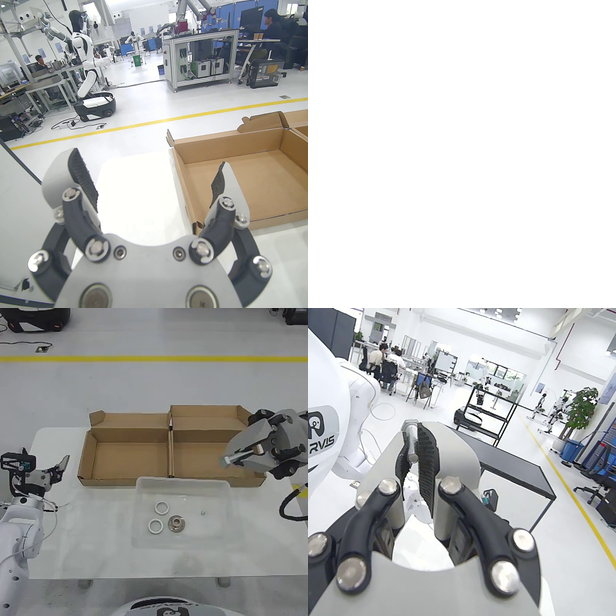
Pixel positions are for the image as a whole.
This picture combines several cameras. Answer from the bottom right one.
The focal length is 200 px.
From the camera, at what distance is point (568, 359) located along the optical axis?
21.101 feet

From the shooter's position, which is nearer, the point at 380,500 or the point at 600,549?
the point at 380,500

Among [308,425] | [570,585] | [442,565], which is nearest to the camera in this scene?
[308,425]

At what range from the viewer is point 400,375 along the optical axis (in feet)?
17.308

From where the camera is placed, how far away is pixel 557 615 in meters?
1.614

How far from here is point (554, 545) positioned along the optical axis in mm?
2327

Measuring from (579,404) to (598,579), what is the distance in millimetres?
3867

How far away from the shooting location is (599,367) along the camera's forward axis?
248.42 inches

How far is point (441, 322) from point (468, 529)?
7672mm

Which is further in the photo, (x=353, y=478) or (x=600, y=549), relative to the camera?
(x=600, y=549)

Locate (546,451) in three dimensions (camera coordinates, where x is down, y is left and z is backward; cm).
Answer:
(-28.4, -209.8, -556.8)

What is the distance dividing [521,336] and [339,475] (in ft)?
24.565

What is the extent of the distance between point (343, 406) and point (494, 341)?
24.241 feet

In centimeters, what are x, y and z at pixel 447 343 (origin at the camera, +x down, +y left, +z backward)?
(-393.5, 52.2, -642.1)

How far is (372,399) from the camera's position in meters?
0.431

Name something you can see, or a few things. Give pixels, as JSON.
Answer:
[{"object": "silver bolt", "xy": [411, 441]}]

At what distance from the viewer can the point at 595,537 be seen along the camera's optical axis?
280.2cm

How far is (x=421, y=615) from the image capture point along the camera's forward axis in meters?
0.054
